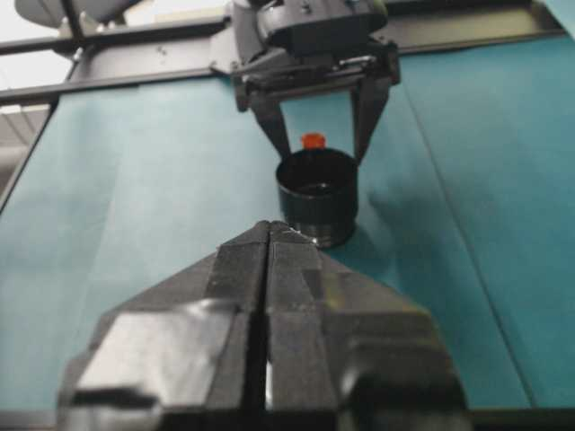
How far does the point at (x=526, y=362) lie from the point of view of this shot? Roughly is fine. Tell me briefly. From the lens, the point at (x=526, y=362) is about 40 cm away.
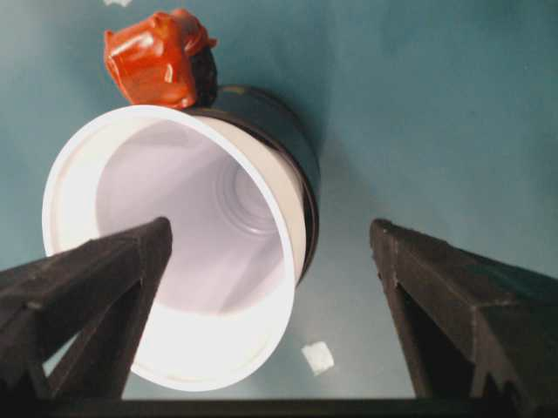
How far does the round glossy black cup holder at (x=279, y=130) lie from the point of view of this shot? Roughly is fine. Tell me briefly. From the lens, the round glossy black cup holder at (x=279, y=130) is about 17 cm away.
